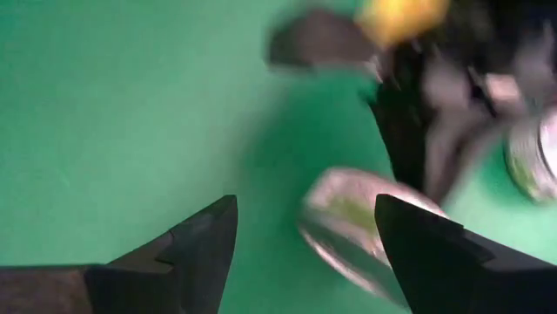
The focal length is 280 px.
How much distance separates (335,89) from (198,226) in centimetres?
19.7

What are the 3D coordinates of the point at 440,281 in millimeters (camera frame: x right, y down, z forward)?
(39, 31, 70)

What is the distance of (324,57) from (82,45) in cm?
18.3

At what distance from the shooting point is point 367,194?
0.444 feet

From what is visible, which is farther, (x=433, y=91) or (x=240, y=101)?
(x=240, y=101)

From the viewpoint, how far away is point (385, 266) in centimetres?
12.0

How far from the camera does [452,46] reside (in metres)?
0.114

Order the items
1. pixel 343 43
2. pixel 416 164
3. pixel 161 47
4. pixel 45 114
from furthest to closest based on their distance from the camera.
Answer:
1. pixel 161 47
2. pixel 45 114
3. pixel 416 164
4. pixel 343 43

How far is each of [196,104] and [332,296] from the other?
167 mm

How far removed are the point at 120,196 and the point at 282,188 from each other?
10.6cm

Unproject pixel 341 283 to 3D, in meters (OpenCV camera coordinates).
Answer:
(0.041, 0.090, 0.200)

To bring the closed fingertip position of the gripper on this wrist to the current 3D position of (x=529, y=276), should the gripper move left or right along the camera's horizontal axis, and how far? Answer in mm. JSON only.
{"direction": "right", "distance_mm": 31}

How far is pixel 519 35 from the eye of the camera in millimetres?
107

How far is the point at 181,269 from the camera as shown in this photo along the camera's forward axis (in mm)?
61

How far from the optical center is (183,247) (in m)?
0.065

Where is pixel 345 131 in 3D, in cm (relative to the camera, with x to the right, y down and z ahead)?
(5.1, -2.2, 23.6)

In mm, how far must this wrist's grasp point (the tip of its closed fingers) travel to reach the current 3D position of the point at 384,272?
47

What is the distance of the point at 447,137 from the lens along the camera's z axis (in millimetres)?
131

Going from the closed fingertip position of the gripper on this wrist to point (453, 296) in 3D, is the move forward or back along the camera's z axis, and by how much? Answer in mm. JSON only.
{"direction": "back", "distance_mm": 44}

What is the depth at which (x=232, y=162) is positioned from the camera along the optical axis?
0.201 m

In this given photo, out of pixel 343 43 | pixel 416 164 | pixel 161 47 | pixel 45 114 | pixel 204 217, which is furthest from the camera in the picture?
pixel 161 47

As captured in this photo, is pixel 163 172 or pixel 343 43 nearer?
pixel 343 43

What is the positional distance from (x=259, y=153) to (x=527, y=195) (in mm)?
259

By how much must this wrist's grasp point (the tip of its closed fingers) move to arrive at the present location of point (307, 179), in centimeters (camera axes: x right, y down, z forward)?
(0.8, -0.2, 10.5)

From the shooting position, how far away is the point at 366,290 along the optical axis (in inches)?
8.02

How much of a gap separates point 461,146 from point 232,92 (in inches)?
6.11

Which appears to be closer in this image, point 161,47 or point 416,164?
point 416,164
